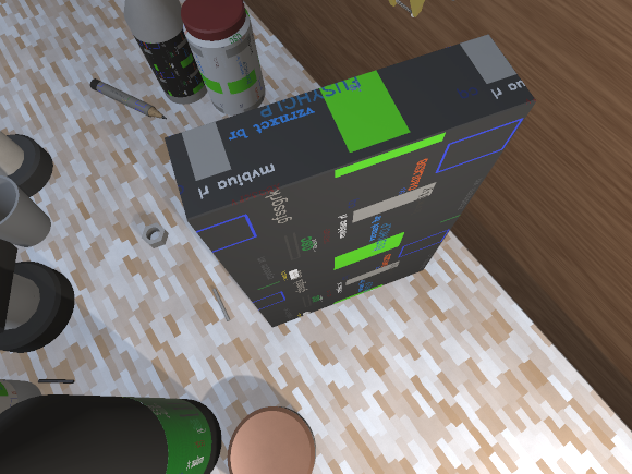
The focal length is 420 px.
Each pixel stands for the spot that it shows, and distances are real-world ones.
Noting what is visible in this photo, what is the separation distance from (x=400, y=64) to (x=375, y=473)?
38.7cm

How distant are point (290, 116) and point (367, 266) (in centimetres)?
20.6

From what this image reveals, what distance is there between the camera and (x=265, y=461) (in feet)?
1.330

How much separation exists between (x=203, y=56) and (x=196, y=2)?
5.6cm

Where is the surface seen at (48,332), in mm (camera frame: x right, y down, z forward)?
(-295, 106, 471)

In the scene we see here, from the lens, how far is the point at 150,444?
279mm

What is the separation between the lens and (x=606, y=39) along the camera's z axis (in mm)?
444

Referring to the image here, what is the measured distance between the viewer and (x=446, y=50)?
0.234 meters

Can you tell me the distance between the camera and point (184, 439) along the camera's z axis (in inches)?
13.36

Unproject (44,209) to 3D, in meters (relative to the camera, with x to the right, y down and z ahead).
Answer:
(-0.353, -0.036, 0.554)

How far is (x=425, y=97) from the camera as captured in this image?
0.223m

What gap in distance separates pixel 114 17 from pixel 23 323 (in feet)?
1.618

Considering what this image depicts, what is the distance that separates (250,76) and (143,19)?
13.4 centimetres

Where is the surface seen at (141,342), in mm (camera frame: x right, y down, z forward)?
(-199, 120, 486)

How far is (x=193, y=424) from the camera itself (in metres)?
0.374

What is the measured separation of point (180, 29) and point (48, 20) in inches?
13.07

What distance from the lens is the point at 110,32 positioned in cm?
66.5

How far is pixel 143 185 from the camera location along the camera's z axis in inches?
22.09
